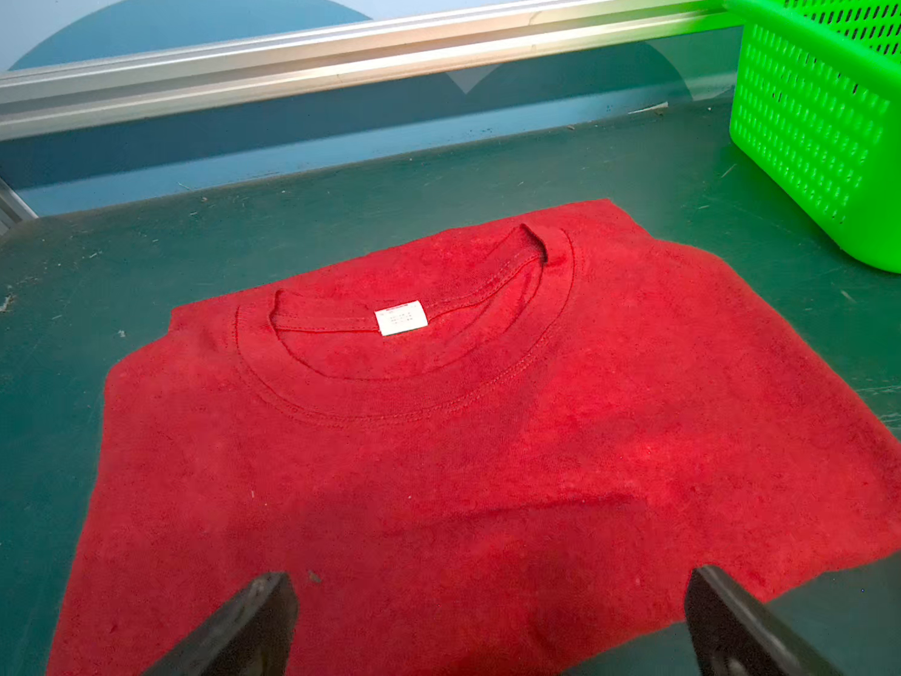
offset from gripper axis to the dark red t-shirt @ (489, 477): 0.2cm left / 3.9cm down.
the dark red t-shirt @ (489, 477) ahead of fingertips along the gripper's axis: 5.9cm.
